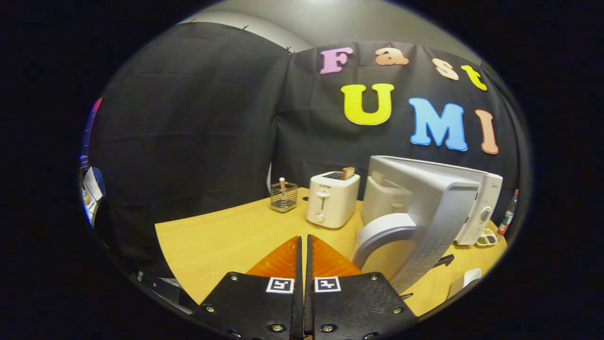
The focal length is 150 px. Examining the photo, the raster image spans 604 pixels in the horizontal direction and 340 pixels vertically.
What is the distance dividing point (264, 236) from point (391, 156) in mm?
706

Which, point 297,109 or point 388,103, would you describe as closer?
point 388,103

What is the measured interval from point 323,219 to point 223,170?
67.7 cm

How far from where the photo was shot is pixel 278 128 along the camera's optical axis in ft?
3.306

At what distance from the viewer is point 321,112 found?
882 mm

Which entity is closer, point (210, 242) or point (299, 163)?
point (210, 242)

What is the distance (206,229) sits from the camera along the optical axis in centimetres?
36.8

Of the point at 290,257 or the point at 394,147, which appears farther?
the point at 394,147

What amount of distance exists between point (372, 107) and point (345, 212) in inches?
26.89

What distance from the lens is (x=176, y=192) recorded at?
0.614 metres

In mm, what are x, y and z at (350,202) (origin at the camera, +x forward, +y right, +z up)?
(445, 131, -90)

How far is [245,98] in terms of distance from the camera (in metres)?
0.795

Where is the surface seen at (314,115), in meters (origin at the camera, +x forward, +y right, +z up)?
(0.903, 0.047, 0.433)

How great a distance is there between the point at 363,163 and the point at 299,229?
0.552m

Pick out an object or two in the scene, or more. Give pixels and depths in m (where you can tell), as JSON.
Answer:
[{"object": "white two-slot toaster", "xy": [331, 200], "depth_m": 0.413}, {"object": "white microwave", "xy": [476, 208]}, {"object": "light wooden table", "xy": [222, 241], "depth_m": 0.326}]

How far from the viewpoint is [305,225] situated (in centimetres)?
44.2

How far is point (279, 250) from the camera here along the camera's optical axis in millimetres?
113

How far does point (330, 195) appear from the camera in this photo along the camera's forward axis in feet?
1.352
